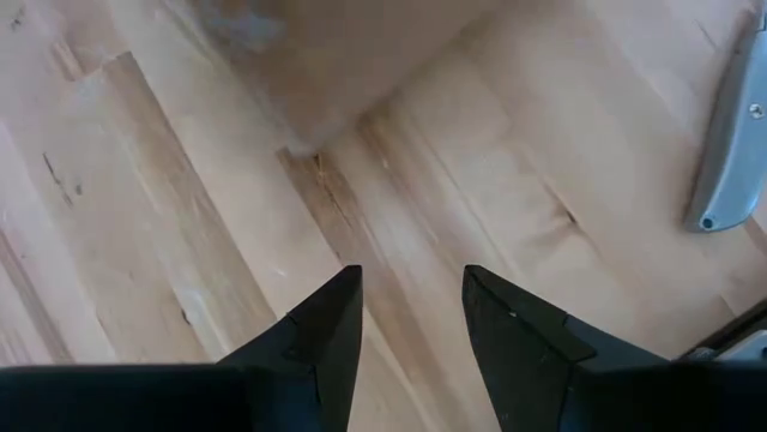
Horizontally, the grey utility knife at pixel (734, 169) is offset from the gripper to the right.
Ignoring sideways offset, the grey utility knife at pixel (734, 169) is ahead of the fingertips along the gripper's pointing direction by 4.6 in.
